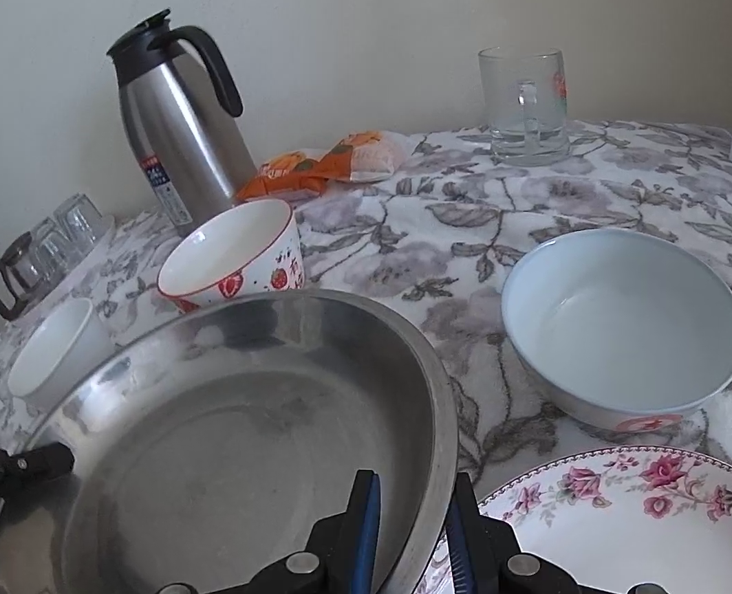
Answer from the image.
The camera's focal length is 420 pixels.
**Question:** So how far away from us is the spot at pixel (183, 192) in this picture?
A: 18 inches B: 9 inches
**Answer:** A: 18 inches

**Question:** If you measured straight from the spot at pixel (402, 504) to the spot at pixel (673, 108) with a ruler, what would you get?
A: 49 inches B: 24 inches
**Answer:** B: 24 inches

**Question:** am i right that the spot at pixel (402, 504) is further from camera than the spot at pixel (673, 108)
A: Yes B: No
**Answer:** B: No

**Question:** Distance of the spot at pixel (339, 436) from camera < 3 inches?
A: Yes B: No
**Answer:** B: No

